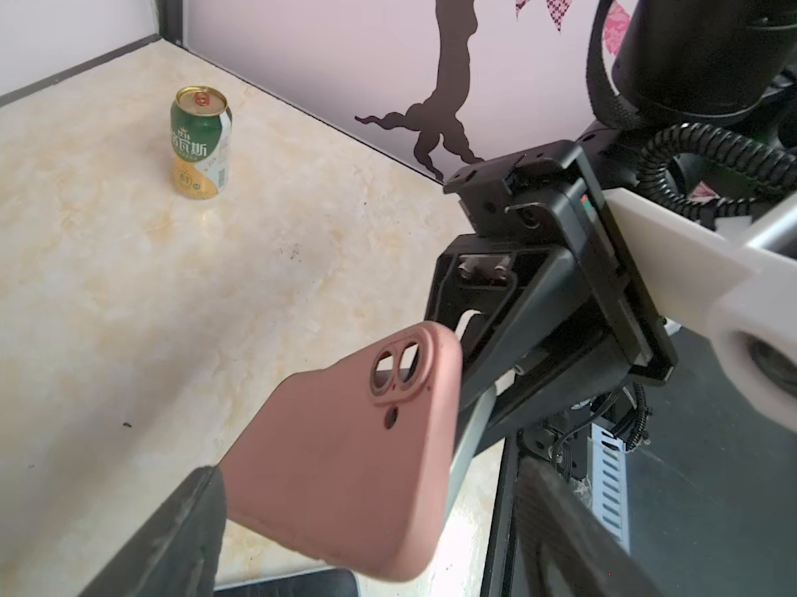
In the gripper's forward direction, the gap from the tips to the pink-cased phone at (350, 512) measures 2.5 centimeters.
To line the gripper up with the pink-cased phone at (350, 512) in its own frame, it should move 0.5 centimeters left and 4.4 centimeters down.
